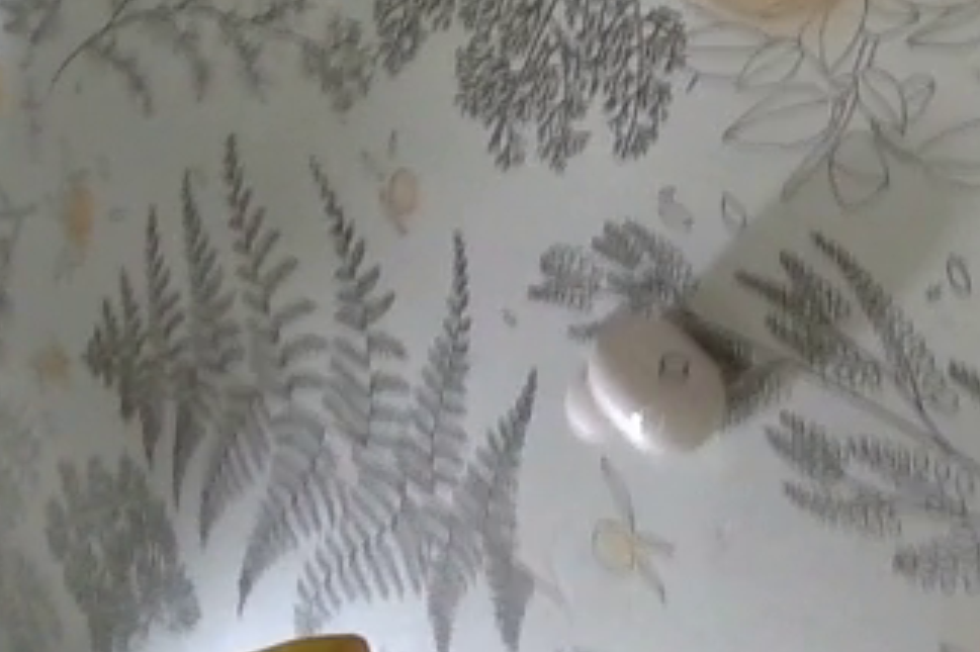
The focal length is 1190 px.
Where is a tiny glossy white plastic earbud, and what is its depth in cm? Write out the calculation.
Pixel: (647, 389)
Edges: (646, 316), (646, 453)
Apparent size = 453 - 316 = 137 px
Real size ~ 1.9 cm
Depth = focal length * real size / apparent size = 1190 * 1.9 / 137 = 16.5 cm
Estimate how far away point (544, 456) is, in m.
0.19
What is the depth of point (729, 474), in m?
0.17
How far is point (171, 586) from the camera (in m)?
0.27
